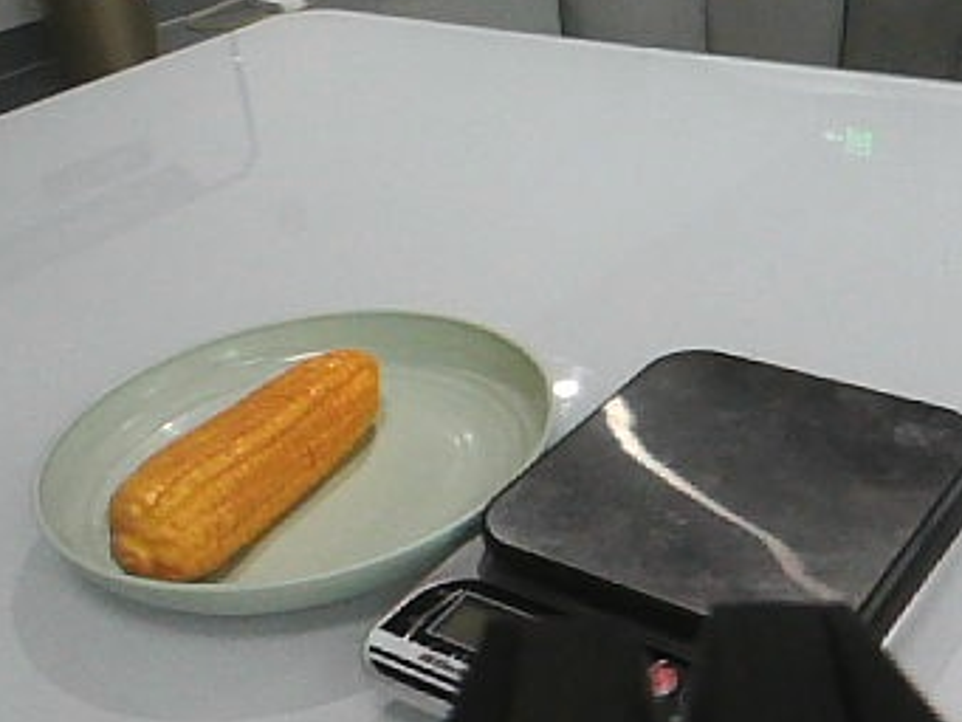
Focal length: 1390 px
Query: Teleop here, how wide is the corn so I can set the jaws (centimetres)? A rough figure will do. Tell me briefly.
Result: The real-world width of the corn is close to 4 cm.
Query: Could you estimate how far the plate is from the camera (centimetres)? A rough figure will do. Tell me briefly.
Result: Relative to the camera, the plate sits at a depth of 59 cm.
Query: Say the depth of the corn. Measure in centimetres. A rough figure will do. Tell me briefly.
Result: In camera coordinates, the corn has a depth of 48 cm.
